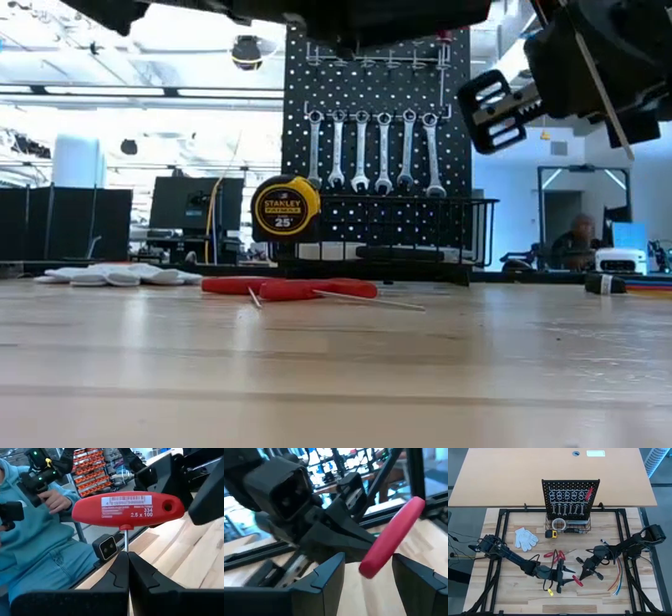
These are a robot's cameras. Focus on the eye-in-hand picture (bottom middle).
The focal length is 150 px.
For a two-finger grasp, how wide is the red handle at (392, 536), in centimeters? around 1.3 cm
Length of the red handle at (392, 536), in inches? around 2.6 in
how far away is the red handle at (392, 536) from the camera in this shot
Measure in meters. around 0.096 m
